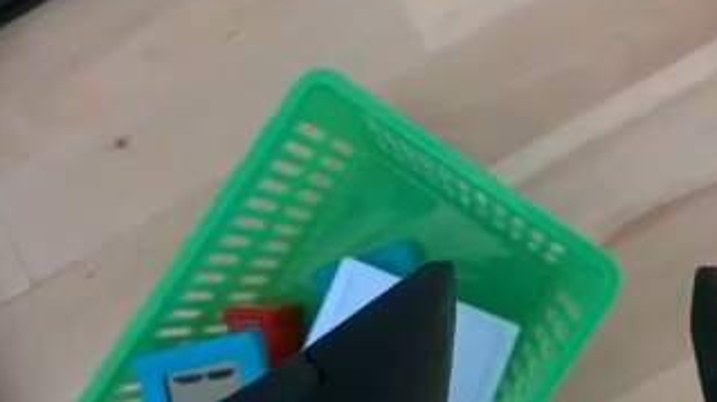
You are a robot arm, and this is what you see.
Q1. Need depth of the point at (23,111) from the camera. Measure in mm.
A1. 315

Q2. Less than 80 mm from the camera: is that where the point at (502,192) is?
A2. No.

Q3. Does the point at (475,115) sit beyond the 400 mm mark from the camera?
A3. No.

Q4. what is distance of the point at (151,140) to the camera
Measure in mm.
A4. 300

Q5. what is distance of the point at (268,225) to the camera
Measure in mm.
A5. 252

